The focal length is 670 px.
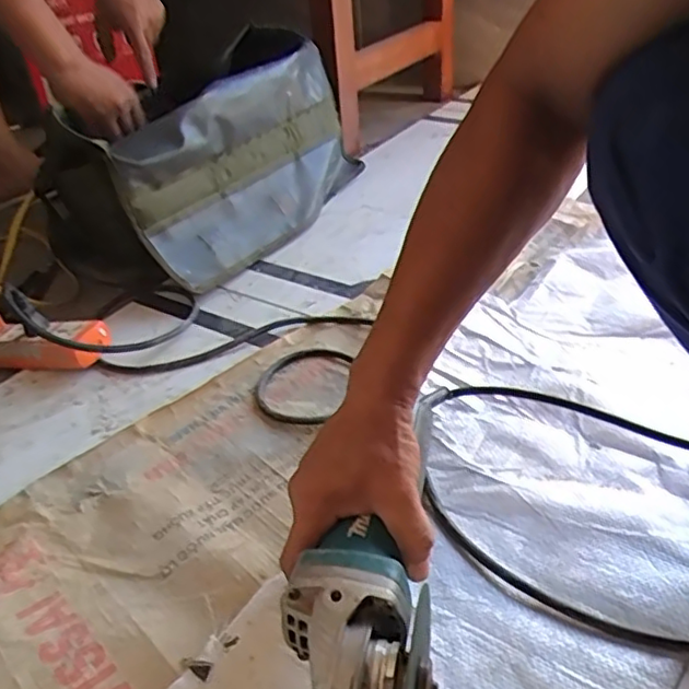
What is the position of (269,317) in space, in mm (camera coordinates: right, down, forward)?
(-95, -34, 855)

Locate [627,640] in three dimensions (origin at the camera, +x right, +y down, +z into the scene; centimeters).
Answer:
(19.8, 20.7, 47.0)

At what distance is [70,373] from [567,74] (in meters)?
0.612

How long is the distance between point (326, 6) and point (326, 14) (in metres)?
0.014

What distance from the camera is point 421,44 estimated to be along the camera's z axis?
58.47 inches

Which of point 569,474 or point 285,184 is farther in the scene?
point 285,184

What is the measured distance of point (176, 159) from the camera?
899mm

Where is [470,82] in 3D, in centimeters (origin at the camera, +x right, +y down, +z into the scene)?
(30.0, -62.2, 159.4)

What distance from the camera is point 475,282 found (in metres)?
0.454

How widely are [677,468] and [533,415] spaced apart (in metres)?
0.136

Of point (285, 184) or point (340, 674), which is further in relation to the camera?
point (285, 184)

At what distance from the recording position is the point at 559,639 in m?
0.477

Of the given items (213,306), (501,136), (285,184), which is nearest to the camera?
(501,136)

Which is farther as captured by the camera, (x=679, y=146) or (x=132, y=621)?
(x=132, y=621)

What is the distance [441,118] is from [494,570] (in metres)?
1.144

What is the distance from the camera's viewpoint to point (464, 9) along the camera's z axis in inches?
60.44

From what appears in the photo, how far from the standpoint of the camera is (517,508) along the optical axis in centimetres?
57.2

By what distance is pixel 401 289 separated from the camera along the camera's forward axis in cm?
46.4

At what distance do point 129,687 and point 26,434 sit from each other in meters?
0.324

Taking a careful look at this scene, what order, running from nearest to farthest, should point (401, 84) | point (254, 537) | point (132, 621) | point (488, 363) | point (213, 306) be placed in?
point (132, 621)
point (254, 537)
point (488, 363)
point (213, 306)
point (401, 84)

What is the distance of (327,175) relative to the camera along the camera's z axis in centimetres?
112.7

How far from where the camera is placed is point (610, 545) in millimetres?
532

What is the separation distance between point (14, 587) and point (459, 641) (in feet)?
1.156
